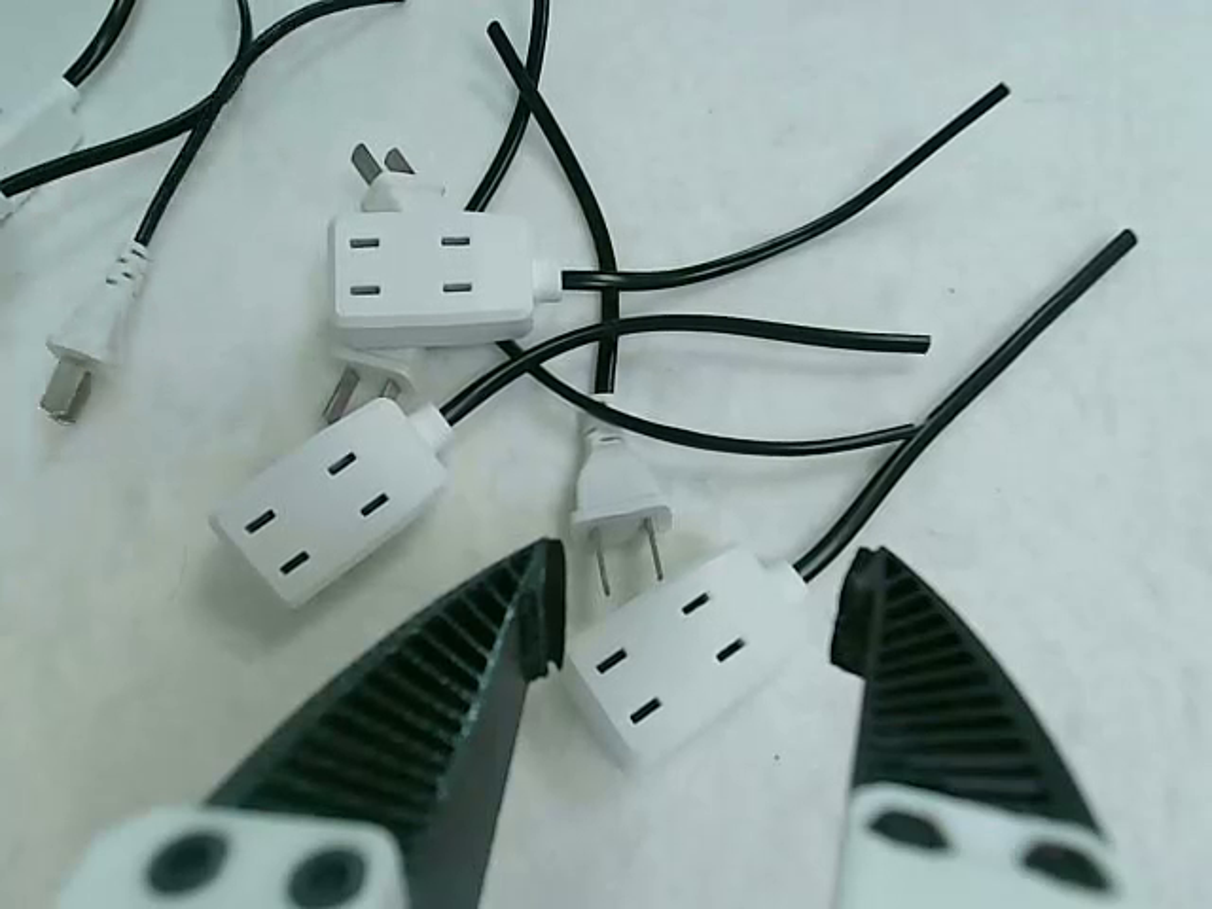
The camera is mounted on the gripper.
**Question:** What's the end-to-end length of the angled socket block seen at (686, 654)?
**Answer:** My estimate is 5.7 centimetres.

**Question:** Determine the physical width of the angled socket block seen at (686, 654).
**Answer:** Just about 2.9 centimetres.

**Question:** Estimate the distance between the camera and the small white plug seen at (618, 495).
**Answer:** Maybe 20.4 centimetres.

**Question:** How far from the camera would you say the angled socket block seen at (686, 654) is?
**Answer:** 17.9 centimetres, roughly.

